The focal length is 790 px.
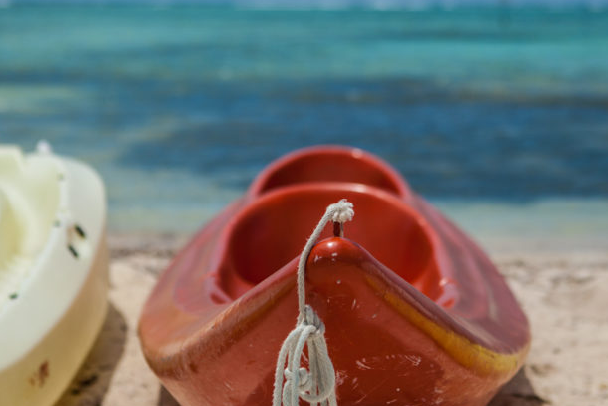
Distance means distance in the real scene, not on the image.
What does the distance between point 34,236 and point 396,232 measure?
5.94 feet

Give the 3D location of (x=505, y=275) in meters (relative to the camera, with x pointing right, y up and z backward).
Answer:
(1.18, -0.43, -4.53)

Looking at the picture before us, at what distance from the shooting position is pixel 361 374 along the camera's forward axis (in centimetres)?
205

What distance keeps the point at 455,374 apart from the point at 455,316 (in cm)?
18

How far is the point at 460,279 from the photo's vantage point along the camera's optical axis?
2791 millimetres

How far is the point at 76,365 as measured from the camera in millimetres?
3214

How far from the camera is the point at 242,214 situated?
10.4 ft

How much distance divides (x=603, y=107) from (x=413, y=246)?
32.2 feet

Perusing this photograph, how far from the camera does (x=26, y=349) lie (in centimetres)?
277

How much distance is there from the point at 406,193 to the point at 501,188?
367 cm

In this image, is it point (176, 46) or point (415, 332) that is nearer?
point (415, 332)

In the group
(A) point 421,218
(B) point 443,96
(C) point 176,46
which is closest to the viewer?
(A) point 421,218

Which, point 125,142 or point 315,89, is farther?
point 315,89

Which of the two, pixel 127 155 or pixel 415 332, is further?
pixel 127 155

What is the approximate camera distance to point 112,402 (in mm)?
3252

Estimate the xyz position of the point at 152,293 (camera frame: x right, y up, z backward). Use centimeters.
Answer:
(-58, -35, -307)

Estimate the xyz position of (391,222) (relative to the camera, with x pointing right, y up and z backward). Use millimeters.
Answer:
(363, -83, -3227)

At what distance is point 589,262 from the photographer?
16.1 feet

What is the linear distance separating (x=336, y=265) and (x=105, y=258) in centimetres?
223

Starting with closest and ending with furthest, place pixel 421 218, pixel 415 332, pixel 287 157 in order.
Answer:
1. pixel 415 332
2. pixel 421 218
3. pixel 287 157

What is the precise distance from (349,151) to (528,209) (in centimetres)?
305

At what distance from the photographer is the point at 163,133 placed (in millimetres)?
9580

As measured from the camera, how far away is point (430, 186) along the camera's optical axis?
721cm
